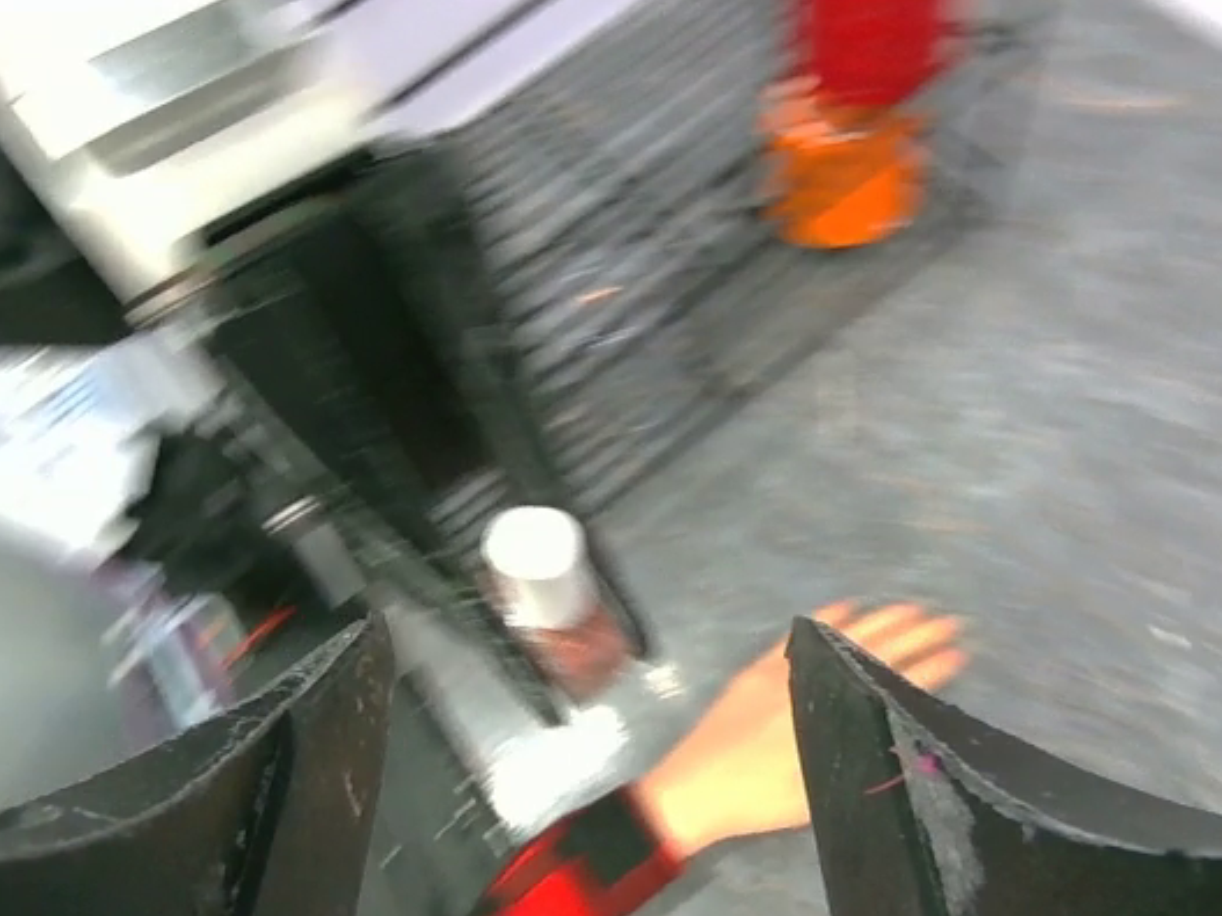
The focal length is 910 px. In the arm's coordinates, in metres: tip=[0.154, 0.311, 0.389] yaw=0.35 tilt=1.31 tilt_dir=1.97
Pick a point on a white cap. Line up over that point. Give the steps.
White cap: pixel (532, 546)
Going straight down, the gripper lands at: (724, 841)
Offset right in the picture: about -0.016 m
Offset up in the picture: about 0.026 m
Picture right, in the arm's axes = (cos(yaw), sin(yaw)) = (cos(0.35), sin(0.35)) = (0.939, 0.343)
Picture up, in the arm's axes = (-sin(yaw), cos(yaw)) = (-0.343, 0.939)
Move = offset right * picture right + offset up * picture up = -0.016 * (0.939, 0.343) + 0.026 * (-0.343, 0.939) = (-0.024, 0.019) m
New position = tip + move = (0.154, 0.311) + (-0.024, 0.019) = (0.130, 0.330) m
Length of the move = sqrt((-0.024)^2 + 0.019^2) = 0.031 m
Already lined up (within 0.02 m)? 0.031 >= 0.02, so no
